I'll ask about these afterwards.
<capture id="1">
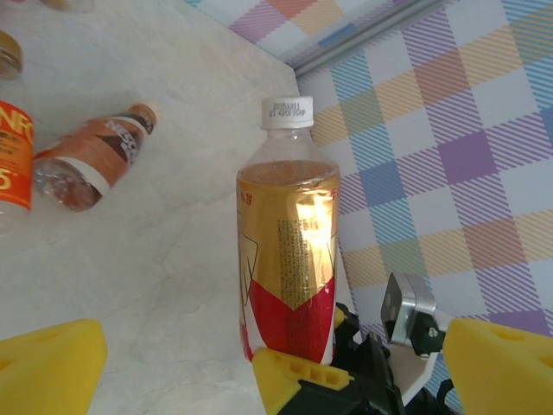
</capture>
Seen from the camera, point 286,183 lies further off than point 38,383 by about 12 cm.
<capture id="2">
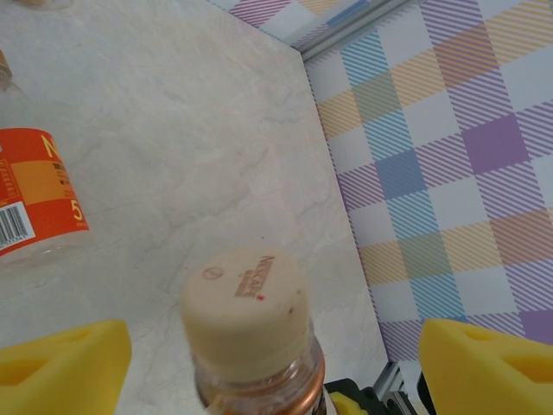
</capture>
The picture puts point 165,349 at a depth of 32 cm.
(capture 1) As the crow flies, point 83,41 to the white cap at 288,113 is 31 cm.
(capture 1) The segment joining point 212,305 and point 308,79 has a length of 65 cm.
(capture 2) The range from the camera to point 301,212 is 59 cm.
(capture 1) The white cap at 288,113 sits 19 cm from the camera.
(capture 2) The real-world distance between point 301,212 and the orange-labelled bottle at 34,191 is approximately 43 cm.
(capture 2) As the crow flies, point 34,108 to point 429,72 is 67 cm.
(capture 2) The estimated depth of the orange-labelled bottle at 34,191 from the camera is 21 cm.
